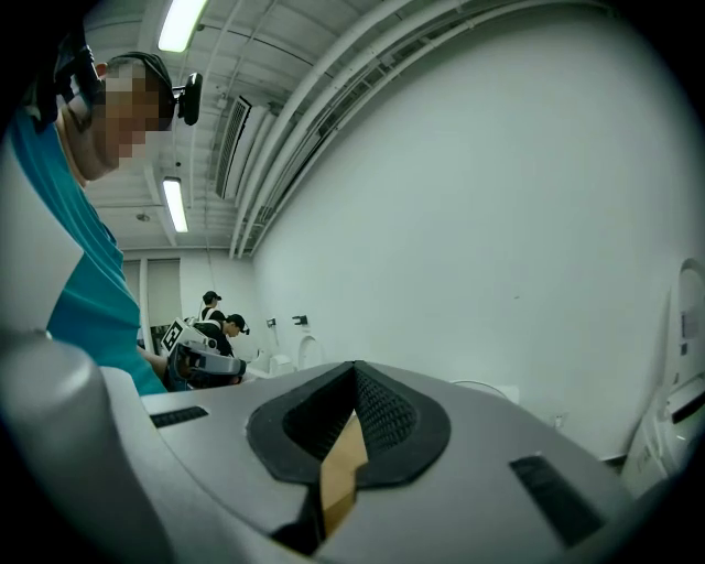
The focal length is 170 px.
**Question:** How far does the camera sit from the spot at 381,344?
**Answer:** 101.0 centimetres.

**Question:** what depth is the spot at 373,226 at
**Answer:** 101.2 centimetres.

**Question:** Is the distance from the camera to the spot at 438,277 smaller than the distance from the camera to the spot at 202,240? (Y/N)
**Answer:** Y.

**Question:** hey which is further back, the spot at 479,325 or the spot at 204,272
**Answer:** The spot at 204,272.

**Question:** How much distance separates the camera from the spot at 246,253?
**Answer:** 341.2 centimetres.

